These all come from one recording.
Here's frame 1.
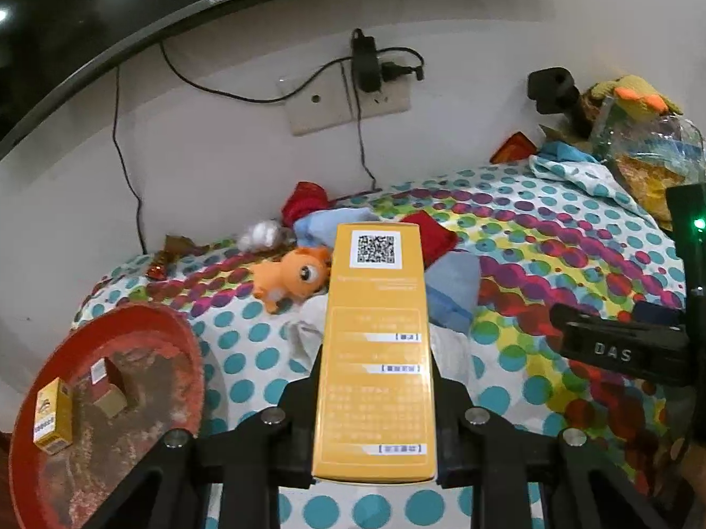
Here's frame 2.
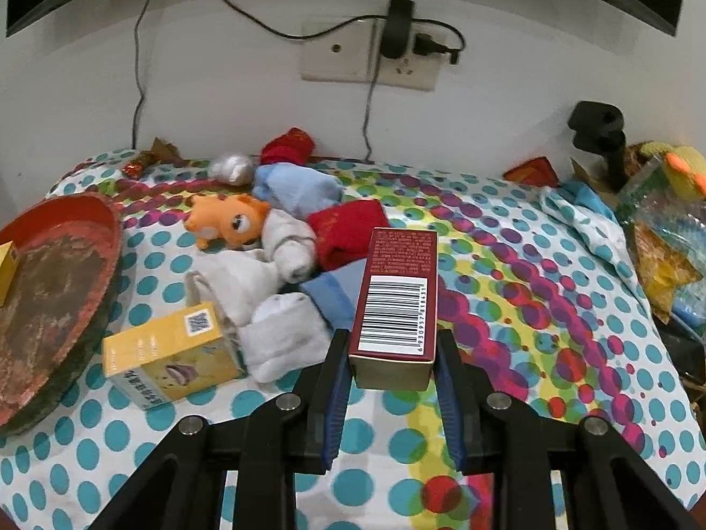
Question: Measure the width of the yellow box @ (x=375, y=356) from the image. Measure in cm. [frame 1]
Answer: 2.9

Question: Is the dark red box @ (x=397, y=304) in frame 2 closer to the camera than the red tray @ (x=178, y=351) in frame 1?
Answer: Yes.

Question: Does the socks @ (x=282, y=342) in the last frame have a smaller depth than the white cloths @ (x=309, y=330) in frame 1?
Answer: Yes.

